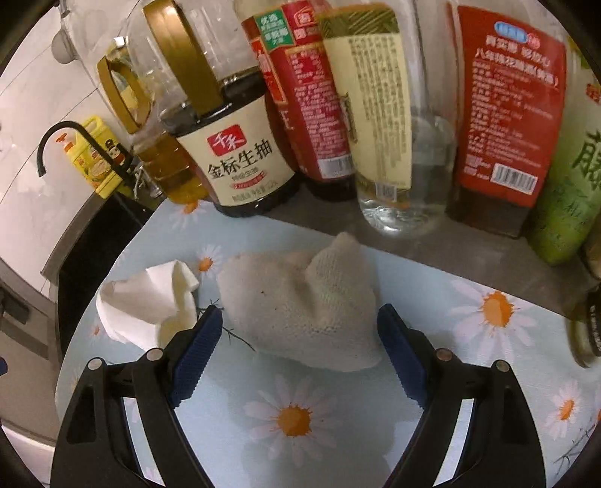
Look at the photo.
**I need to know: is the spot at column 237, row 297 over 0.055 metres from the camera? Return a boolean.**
true

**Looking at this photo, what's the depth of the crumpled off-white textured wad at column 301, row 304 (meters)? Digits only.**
0.088

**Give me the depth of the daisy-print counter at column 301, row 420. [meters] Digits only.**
0.099

